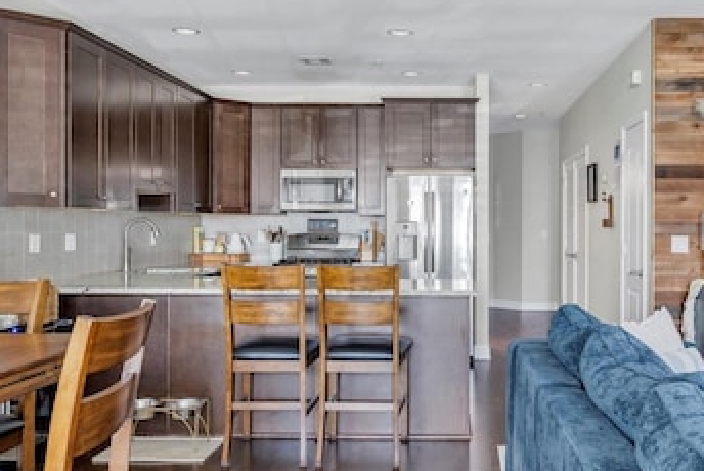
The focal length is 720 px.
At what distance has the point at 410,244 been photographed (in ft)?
21.8

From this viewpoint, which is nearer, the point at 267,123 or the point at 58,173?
the point at 58,173

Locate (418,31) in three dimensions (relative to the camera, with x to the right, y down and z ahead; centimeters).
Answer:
(47, -141, 499)

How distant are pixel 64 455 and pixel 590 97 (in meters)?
6.46

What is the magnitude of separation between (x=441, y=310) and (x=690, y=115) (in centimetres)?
225

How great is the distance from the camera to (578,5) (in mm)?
4309

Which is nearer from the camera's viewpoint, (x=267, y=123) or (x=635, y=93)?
(x=635, y=93)

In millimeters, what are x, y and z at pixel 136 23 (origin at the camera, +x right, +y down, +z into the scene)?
(-1416, -1418, 5099)

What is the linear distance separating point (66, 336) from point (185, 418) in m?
1.97

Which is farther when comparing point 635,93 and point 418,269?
point 418,269

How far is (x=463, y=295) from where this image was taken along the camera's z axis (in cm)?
399

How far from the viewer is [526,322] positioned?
28.6ft

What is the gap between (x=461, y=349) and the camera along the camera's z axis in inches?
158

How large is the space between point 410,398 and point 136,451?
4.84ft

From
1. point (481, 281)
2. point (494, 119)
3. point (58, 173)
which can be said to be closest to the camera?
point (58, 173)

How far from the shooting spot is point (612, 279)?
610cm

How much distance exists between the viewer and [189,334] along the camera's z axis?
4256 millimetres

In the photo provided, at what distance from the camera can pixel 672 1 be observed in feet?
13.8

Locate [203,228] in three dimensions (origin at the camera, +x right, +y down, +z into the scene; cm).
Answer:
(-144, -7, 744)

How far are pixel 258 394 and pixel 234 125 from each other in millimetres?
3468

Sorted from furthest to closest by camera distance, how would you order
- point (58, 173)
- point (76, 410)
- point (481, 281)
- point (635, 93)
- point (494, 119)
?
1. point (494, 119)
2. point (481, 281)
3. point (635, 93)
4. point (58, 173)
5. point (76, 410)

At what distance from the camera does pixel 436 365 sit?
13.3 ft

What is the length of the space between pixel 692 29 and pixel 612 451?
13.4 feet
